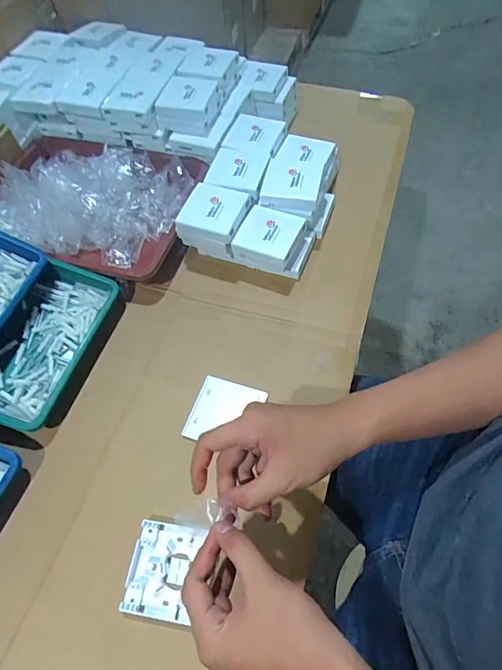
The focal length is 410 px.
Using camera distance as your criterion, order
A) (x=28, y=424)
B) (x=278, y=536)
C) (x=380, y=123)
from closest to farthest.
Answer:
1. (x=278, y=536)
2. (x=28, y=424)
3. (x=380, y=123)

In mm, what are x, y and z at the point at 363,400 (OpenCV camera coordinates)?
(102, 59, 378)

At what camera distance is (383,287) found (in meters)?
1.413

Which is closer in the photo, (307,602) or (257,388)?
(307,602)

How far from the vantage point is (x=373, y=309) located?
142.5 cm

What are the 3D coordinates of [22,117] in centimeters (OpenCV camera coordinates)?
(-39.9, -37.8, 72.2)

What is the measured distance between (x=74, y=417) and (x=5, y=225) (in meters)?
0.314

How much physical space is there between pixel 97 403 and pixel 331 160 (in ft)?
1.749

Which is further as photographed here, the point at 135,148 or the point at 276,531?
the point at 135,148

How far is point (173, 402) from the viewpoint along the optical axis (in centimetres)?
59.0

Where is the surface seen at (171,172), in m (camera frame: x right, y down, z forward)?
(-0.135, -0.276, 0.702)

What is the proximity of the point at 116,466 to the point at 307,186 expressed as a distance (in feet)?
1.555

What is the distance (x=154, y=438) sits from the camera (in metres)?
0.572

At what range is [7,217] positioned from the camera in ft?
2.050

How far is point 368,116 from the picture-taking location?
2.857ft

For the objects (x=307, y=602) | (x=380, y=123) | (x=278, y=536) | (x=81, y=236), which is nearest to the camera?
(x=307, y=602)

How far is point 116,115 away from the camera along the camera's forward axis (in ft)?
2.205

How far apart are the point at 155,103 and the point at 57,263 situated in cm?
30.3

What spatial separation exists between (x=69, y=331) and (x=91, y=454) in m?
0.175

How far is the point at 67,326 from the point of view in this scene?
59.2cm

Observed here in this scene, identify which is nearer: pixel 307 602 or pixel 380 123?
pixel 307 602

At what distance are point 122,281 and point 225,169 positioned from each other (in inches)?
9.20

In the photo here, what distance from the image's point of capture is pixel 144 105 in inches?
25.73
